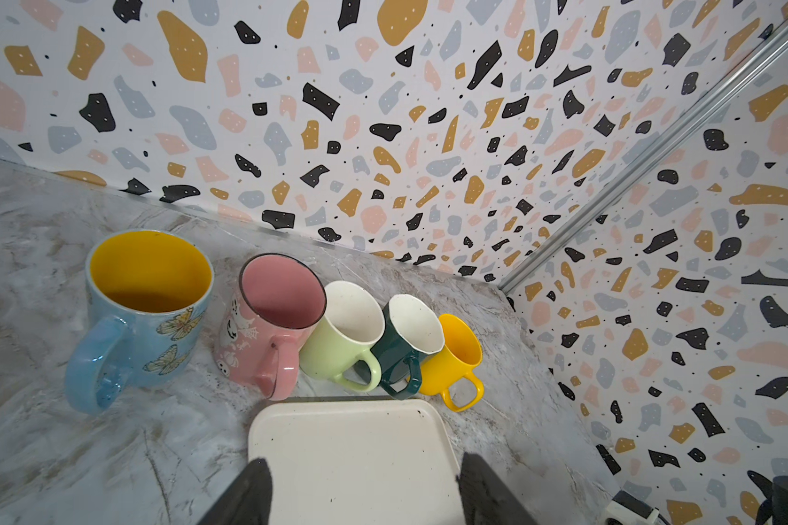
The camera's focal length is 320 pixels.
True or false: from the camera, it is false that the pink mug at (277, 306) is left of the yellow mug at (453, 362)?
False
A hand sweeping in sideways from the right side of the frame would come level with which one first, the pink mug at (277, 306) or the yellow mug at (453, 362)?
The yellow mug
